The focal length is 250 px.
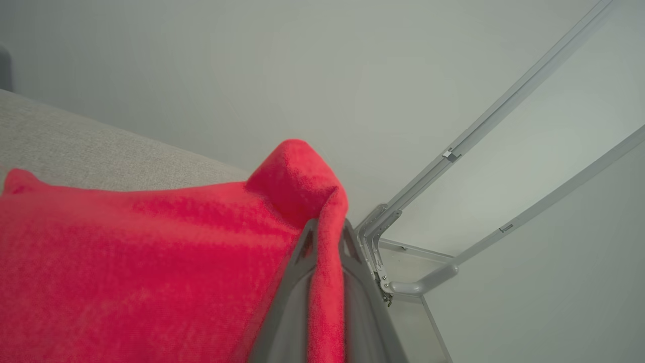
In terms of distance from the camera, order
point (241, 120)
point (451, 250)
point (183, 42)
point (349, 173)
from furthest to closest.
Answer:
1. point (451, 250)
2. point (349, 173)
3. point (241, 120)
4. point (183, 42)

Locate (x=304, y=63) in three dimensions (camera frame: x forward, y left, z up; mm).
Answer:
(486, 36, 271)

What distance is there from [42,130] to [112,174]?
0.225 ft

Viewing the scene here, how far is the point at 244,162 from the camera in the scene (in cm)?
60.6

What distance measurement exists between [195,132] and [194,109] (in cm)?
5.1

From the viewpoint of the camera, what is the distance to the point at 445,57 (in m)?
0.528

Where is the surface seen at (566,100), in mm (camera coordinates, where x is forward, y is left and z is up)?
(612, -626, 260)

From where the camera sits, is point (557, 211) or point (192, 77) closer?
point (192, 77)

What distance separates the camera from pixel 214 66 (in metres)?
0.459

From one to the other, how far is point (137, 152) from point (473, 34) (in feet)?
2.094

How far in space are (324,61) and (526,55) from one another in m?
0.475

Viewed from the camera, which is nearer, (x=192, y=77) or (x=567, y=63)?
(x=192, y=77)

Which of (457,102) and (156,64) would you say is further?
(457,102)

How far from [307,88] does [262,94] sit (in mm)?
92

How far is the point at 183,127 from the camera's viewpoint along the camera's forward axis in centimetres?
52.3

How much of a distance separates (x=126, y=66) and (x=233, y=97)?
0.605ft

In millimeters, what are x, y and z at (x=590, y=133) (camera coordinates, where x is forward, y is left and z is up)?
(687, -779, 197)

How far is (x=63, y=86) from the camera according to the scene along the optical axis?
0.427 m

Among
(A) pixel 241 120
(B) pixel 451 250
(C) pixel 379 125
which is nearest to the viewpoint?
(A) pixel 241 120

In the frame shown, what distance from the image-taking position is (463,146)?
0.668 m

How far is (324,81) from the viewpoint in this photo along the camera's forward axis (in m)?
0.516

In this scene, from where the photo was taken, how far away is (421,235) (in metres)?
0.899

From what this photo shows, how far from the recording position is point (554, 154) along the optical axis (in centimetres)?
72.7
